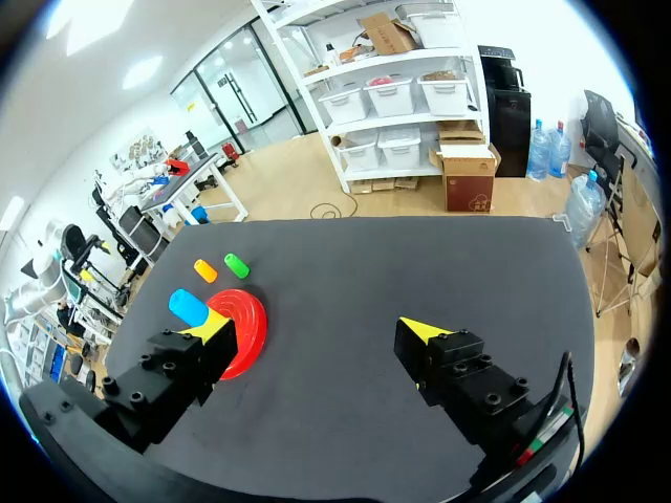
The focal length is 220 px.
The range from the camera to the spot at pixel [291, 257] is 16.9in.
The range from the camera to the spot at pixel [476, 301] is 9.3in.
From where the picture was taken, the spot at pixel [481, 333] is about 8.1in away.
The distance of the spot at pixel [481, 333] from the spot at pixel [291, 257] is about 13.8in.
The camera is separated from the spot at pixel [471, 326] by 8.6in.
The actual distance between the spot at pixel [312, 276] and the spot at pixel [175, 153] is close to 179.9in.
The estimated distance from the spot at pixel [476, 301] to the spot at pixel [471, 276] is 1.6in.
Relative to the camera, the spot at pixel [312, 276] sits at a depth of 14.9in.
